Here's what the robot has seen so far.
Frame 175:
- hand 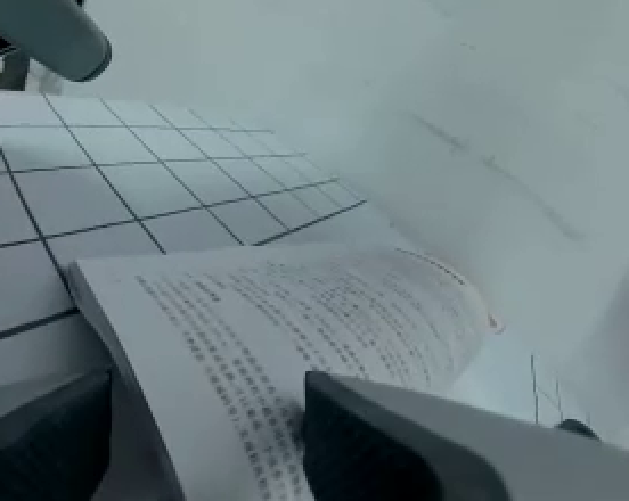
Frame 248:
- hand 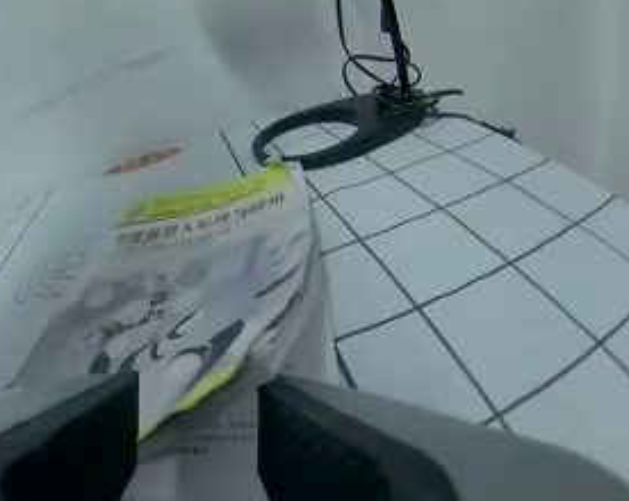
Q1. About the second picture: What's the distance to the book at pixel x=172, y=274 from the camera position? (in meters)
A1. 0.200 m.

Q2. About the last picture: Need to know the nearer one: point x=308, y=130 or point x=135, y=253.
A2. Point x=135, y=253.

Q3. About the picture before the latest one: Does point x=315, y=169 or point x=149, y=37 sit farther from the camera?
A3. Point x=149, y=37.

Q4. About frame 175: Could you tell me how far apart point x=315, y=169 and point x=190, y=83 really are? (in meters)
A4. 0.385 m.

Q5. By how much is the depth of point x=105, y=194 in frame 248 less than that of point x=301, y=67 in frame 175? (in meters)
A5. 0.152 m.

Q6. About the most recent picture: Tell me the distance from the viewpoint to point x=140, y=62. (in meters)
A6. 0.414 m.

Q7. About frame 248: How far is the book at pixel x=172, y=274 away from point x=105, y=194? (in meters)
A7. 0.276 m.

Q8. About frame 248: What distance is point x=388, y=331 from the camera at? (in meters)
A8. 0.189 m.

